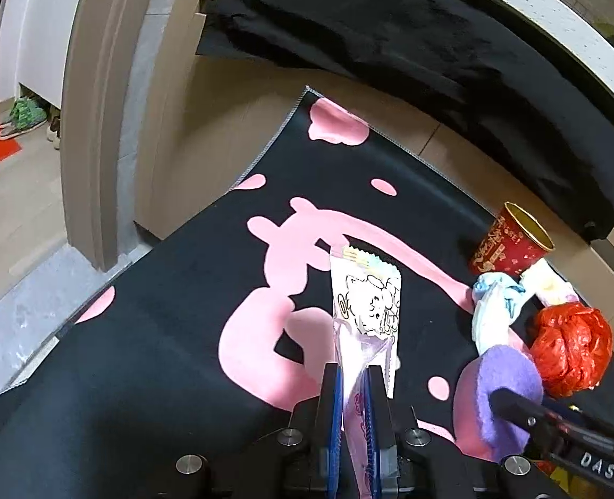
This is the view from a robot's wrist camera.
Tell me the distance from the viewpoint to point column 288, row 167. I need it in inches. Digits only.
13.5
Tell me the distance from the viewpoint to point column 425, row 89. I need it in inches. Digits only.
13.3
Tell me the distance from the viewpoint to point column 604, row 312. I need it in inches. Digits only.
14.7
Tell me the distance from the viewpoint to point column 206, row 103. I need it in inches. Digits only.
19.7
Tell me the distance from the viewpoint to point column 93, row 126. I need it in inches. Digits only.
18.6
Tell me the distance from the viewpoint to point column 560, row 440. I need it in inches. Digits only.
4.2
